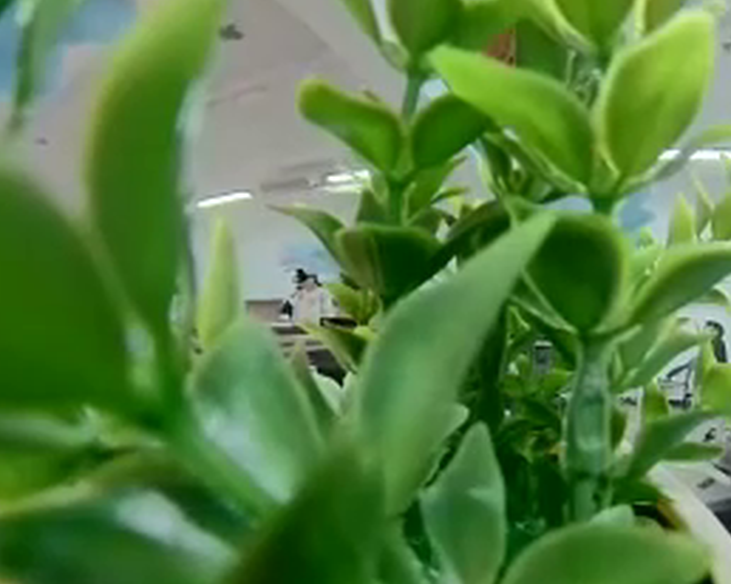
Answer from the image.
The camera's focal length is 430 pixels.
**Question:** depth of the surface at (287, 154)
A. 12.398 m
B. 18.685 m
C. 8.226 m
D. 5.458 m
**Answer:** D

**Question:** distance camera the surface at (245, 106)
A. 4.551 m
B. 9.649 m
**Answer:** A

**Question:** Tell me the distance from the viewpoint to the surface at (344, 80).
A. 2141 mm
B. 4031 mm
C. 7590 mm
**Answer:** B

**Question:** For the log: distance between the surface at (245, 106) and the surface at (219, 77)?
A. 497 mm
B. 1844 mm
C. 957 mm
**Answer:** A

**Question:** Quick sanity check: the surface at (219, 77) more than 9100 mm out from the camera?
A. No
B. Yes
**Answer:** A

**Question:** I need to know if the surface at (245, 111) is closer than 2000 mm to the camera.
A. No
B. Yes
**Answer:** A

